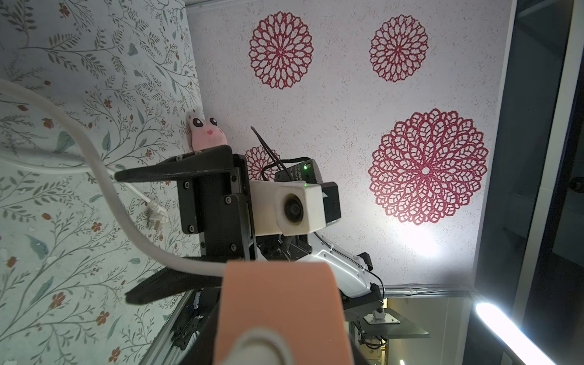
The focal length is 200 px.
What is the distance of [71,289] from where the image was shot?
252mm

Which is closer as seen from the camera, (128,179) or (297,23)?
(128,179)

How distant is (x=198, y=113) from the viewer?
0.608 meters

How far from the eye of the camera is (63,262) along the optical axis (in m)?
0.246

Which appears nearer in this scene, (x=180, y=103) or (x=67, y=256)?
(x=67, y=256)

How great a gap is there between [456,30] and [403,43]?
0.490 feet

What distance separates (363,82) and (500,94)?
0.429 metres

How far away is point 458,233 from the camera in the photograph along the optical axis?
0.775 m

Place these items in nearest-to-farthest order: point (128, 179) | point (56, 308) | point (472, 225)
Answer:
point (128, 179) < point (56, 308) < point (472, 225)

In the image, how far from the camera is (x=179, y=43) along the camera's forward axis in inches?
21.38

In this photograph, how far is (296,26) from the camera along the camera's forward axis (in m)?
0.658

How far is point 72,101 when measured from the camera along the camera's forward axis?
27.0cm

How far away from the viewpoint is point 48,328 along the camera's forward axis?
0.744 ft

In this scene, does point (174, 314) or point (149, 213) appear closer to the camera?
point (149, 213)

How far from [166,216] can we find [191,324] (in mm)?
261

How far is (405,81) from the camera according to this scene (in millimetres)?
665

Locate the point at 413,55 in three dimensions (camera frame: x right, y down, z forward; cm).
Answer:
(43.4, -37.2, 64.7)

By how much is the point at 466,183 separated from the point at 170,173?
0.947 metres

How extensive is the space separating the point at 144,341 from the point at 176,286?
0.331m

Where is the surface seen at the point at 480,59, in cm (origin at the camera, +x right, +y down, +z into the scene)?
(63.1, -35.2, 63.1)

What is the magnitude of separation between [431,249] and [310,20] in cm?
90.2

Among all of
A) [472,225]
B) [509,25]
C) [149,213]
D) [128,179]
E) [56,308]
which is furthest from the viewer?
[472,225]

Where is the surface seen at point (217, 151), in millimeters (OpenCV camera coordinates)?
(-44, -21, 150)
